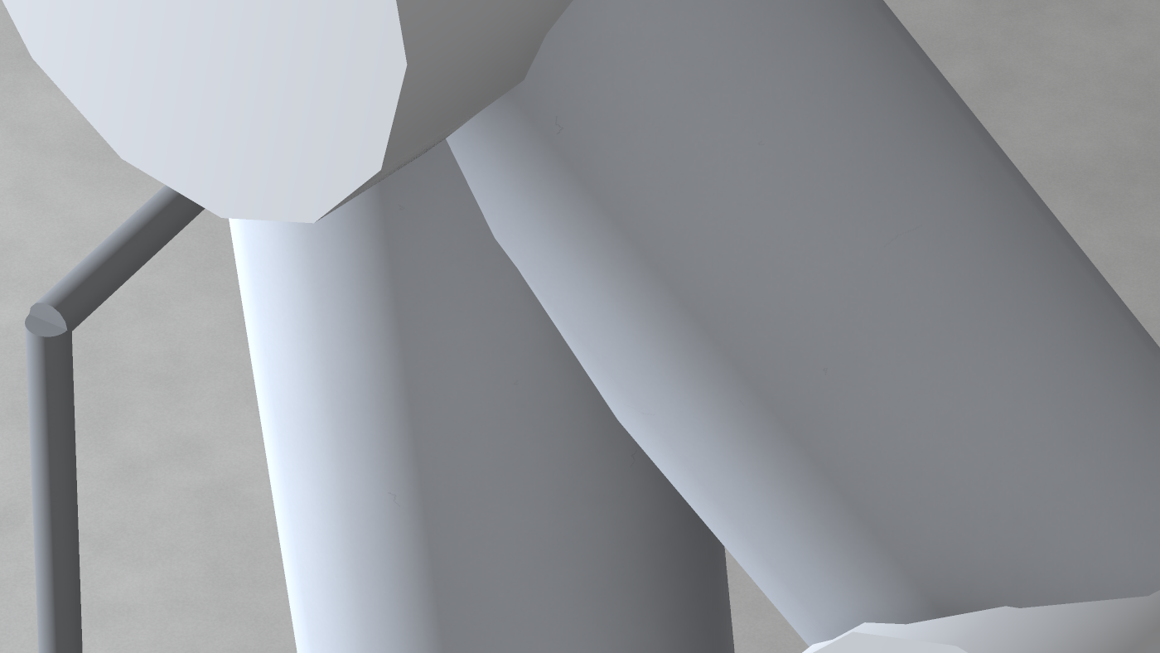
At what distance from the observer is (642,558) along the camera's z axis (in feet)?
2.76

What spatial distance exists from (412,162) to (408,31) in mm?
58

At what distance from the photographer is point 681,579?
0.85 meters

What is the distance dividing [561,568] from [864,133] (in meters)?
0.10

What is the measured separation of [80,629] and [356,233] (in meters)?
0.36

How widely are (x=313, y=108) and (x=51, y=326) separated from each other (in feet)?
1.10

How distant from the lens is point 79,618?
1.14 metres

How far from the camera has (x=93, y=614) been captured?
1.35 m

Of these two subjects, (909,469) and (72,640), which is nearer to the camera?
(909,469)

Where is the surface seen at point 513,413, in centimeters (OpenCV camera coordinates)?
(-1.2, 1.5, 81.3)

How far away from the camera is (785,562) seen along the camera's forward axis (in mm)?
812

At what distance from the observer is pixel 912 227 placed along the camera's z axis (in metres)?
0.79

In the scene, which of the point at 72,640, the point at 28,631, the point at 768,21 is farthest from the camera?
the point at 28,631

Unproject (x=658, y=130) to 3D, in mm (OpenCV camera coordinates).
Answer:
(13, -33, 772)

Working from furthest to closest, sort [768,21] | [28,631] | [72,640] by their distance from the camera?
[28,631], [72,640], [768,21]

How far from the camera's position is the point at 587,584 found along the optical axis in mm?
837

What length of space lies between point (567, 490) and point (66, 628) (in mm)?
335

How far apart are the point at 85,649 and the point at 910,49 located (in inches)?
23.16

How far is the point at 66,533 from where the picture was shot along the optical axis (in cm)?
111.4

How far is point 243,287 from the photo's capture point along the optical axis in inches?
33.01

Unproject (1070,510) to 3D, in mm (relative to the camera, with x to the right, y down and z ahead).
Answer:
(85, 32, 799)

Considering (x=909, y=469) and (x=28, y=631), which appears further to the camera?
(x=28, y=631)
